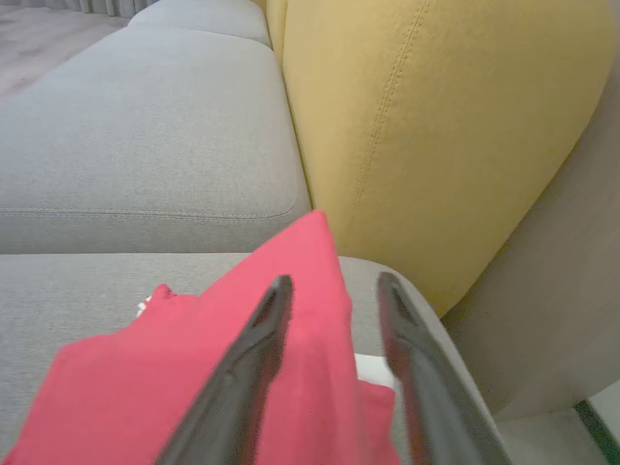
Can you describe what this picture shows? A gripper's two dark fingers are over a pinkish-red piece of fabric, with a grey and yellow sofa behind it.
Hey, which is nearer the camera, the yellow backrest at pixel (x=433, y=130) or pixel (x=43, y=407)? Pixel (x=43, y=407)
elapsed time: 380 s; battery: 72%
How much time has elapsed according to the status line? 380 s
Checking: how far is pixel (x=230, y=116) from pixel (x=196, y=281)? 0.421 m
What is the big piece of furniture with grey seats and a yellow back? A sofa
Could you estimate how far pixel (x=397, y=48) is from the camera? 0.329 m
